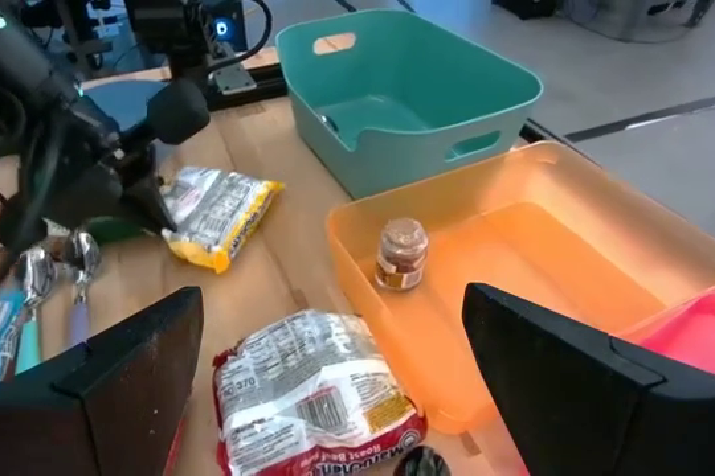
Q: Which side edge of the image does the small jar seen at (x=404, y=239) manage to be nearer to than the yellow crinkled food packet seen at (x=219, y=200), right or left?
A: right
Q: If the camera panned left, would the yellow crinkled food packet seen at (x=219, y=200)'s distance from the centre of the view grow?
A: no
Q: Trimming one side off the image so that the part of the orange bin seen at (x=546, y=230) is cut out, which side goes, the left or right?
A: right
